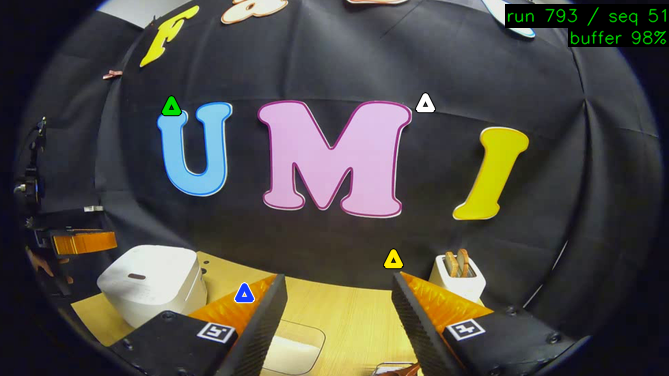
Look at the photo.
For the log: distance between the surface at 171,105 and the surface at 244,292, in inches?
About 28.1 inches, straight-line.
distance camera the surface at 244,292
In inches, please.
About 4.5 inches.
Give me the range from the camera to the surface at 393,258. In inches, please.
Looks like 23.8 inches.
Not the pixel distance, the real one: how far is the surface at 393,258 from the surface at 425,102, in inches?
Straight line: 19.3 inches.
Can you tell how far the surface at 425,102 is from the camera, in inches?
Looks like 17.7 inches.
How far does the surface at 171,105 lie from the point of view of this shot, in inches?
The surface at 171,105 sits about 20.2 inches away.
